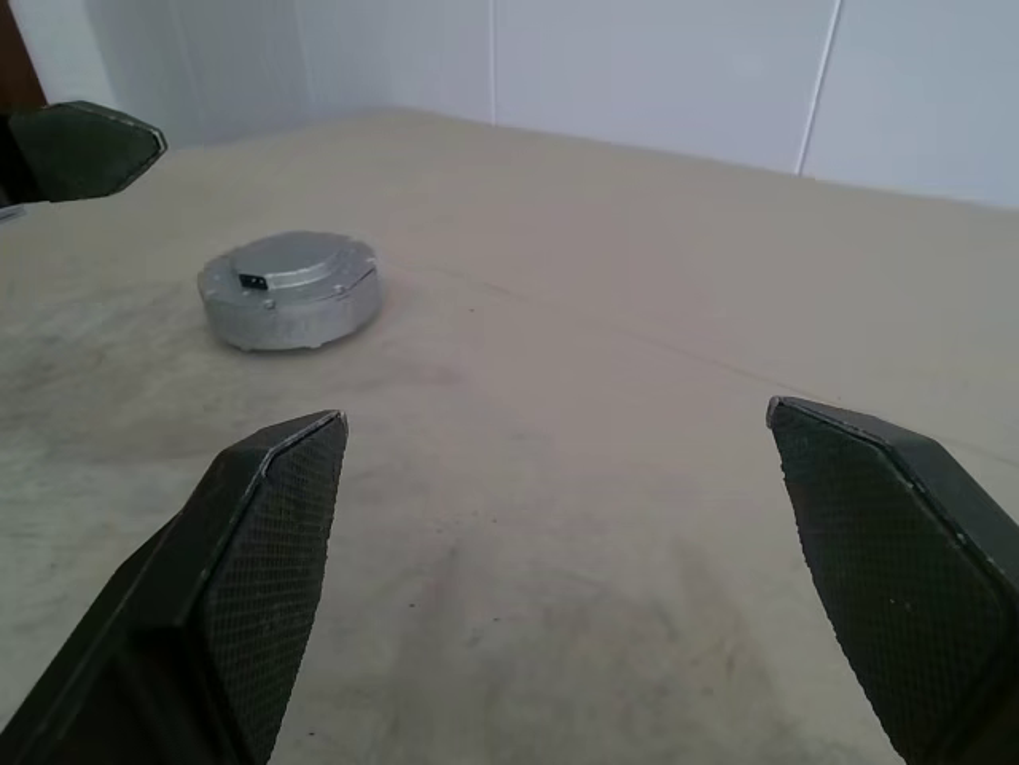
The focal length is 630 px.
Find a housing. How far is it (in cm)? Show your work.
Location: (290, 290)
Endpoints: (204, 306), (378, 277)
Size in the image = √((378 - 204)² + (306 - 277)²) = 176 px
Physical size ≈ 8.6 cm
Distance from the camera = focal length · physical size / size in the image = 630 · 8.6 / 176 = 30.8 cm
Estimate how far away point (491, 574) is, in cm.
20.0
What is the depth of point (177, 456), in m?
0.252
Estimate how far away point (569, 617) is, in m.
0.187
